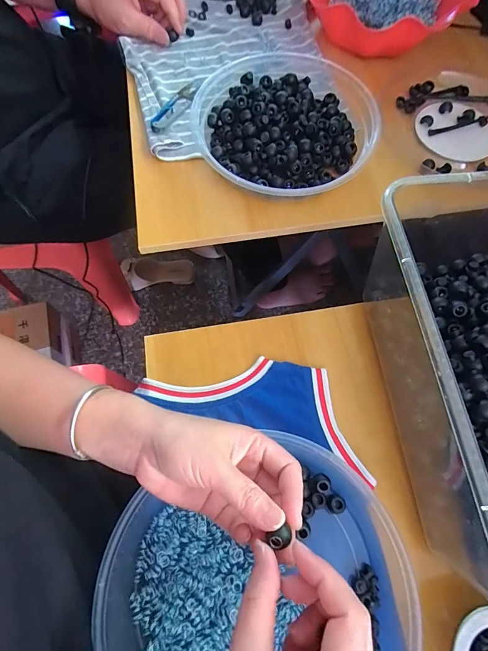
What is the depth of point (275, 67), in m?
0.390
